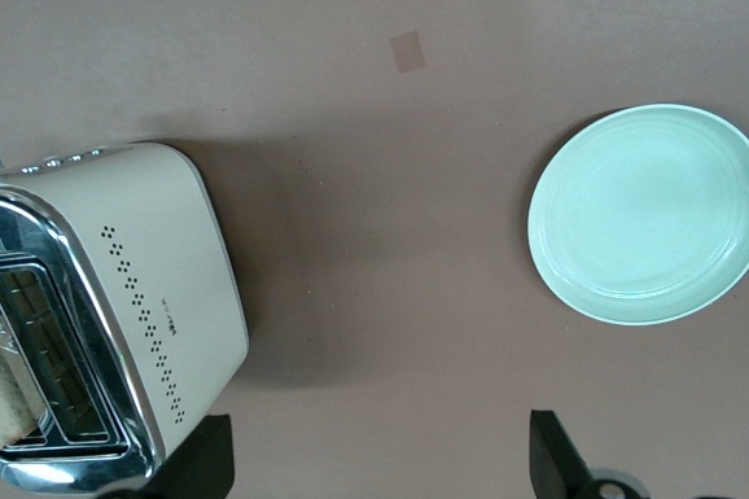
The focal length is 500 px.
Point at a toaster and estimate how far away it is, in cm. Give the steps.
Location: (154, 293)
Edge pixels: (123, 148), (123, 478)
Size in pixels = 478 - 148 = 330 px
Actual size ≈ 26.0 cm
Distance from the camera = focal length * actual size / size in pixels = 500 * 26.0 / 330 = 39.4 cm
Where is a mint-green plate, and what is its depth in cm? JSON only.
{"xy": [648, 213], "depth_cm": 43.9}
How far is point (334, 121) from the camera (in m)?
0.447
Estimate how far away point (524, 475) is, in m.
0.567
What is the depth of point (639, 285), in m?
0.461
